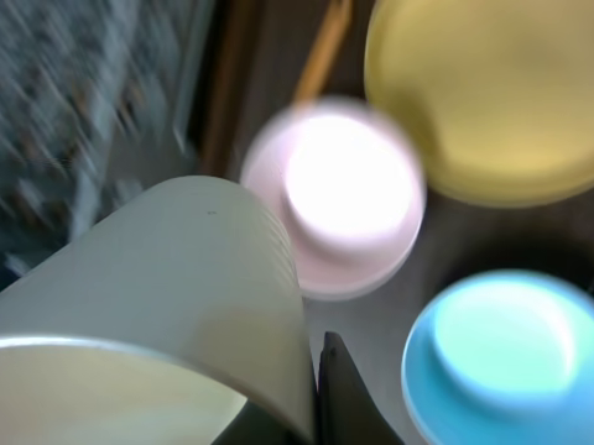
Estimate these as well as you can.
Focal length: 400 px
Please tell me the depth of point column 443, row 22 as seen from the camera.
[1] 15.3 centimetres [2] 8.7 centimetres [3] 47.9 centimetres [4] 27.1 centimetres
[4]
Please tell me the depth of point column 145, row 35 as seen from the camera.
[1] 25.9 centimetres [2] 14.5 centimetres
[1]
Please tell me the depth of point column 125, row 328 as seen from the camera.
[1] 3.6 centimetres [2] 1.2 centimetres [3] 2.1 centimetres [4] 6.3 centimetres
[4]
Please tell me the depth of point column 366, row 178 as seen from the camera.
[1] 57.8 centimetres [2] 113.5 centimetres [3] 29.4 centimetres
[3]
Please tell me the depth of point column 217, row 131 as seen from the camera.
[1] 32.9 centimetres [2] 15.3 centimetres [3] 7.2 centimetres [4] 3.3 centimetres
[1]
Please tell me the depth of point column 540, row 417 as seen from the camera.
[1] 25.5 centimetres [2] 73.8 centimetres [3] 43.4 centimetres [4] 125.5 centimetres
[1]
